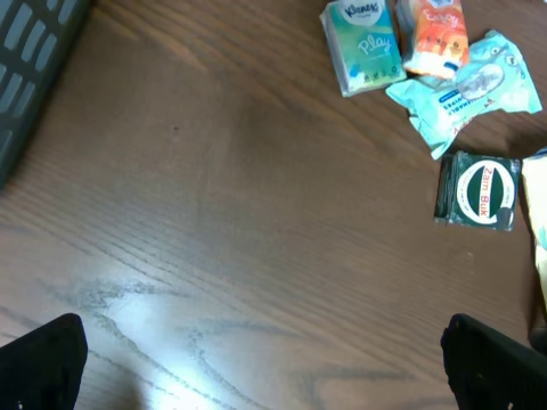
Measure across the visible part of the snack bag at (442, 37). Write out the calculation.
Real size ≈ 4.7 cm
Edges: (404, 41), (466, 36)
Size in pixels = √((466 − 404)² + (41 − 36)²) = 62 px
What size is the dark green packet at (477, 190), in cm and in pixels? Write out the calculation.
Real size ≈ 6.5 cm
Edges: (439, 185), (515, 195)
Size in pixels = √((515 − 439)² + (195 − 185)²) = 77 px
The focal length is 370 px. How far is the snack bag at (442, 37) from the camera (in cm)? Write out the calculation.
Depth = focal length × real size / size in pixels = 370 × 4.7 / 62 = 28.0 cm
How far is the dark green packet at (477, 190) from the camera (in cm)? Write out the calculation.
Depth = focal length × real size / size in pixels = 370 × 6.5 / 77 = 31.2 cm
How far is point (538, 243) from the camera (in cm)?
35.1
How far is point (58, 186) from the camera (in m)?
0.302
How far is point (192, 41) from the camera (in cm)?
31.1
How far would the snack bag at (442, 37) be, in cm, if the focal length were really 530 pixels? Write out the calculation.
Depth = focal length × real size / size in pixels = 530 × 4.7 / 62 = 40.2 cm
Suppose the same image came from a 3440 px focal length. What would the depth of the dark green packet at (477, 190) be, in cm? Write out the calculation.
Depth = focal length × real size / size in pixels = 3440 × 6.5 / 77 = 290.4 cm
